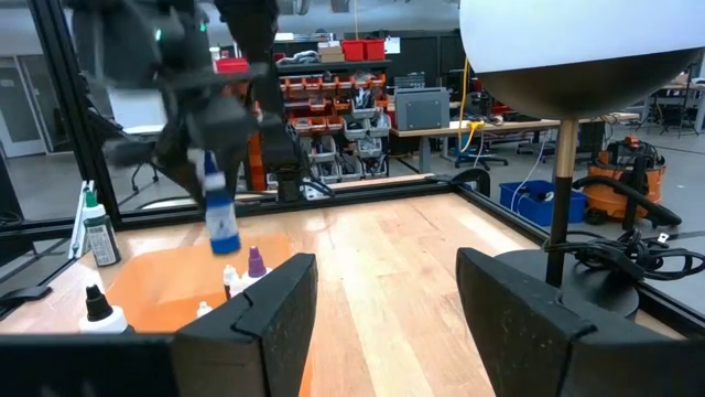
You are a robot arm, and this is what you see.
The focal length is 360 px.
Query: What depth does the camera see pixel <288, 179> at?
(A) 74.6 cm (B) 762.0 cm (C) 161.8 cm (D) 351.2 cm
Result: A
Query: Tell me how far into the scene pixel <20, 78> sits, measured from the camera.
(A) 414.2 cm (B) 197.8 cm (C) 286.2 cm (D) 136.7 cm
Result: A
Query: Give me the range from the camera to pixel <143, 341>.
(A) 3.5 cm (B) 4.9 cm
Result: A
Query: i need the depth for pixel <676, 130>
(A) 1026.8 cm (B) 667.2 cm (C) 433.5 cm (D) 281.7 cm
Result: C
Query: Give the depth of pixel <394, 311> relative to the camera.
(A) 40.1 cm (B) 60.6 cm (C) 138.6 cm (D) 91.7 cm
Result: A
